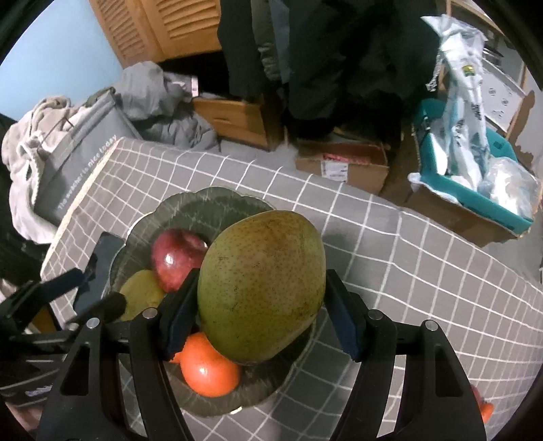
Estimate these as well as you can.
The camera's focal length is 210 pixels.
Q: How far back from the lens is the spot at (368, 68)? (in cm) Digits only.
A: 32.0
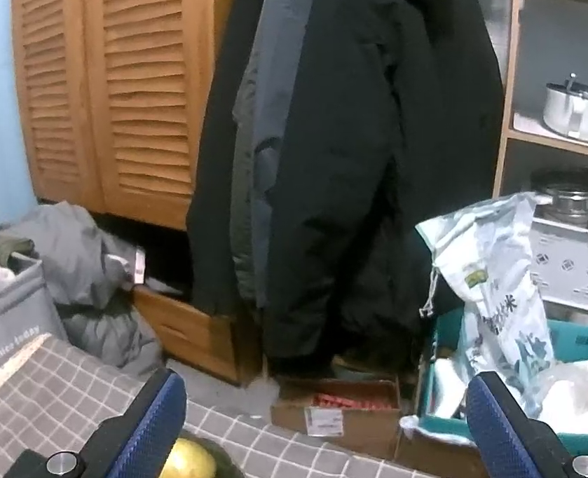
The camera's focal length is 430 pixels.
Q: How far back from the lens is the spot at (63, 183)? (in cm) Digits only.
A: 109.3
